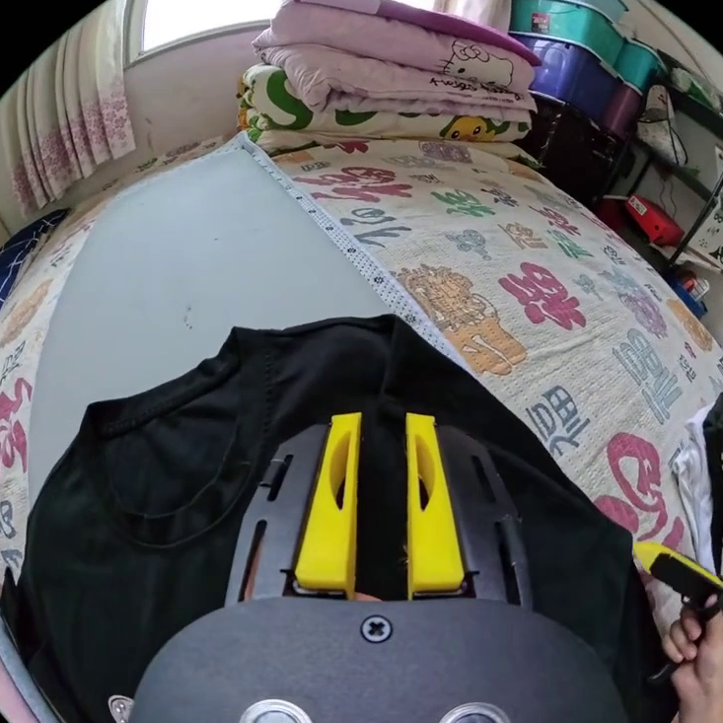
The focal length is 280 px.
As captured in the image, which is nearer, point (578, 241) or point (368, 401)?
point (368, 401)

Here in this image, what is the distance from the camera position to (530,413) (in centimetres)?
23.4

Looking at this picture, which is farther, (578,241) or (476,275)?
(578,241)

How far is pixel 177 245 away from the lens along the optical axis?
14.00 inches

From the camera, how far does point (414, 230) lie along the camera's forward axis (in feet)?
1.28

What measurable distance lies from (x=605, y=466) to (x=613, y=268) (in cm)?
49.5

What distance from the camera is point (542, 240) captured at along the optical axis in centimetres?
43.6

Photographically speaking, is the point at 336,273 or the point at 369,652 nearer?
the point at 369,652

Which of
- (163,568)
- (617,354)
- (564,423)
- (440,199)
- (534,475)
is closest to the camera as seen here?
(163,568)

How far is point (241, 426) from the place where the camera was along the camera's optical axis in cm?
19.4

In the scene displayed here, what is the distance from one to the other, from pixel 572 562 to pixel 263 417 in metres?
0.28

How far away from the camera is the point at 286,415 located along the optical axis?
20.0 cm

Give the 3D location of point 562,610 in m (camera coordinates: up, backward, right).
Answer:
(-0.182, -0.116, 0.153)

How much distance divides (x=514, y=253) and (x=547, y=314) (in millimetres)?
128

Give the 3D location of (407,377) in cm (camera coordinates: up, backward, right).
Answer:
(-1.2, -21.3, 3.6)

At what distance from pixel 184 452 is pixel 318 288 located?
201 millimetres

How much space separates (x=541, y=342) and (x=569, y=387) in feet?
0.21

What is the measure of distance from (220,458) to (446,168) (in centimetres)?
78.2

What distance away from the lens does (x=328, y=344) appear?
9.25 inches

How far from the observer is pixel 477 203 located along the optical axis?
0.48 m

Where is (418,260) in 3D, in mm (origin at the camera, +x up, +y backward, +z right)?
(131, -344, 71)

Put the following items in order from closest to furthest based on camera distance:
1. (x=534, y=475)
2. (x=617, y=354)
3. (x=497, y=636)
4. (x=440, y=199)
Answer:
(x=497, y=636), (x=534, y=475), (x=617, y=354), (x=440, y=199)

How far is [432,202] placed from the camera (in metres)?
0.46
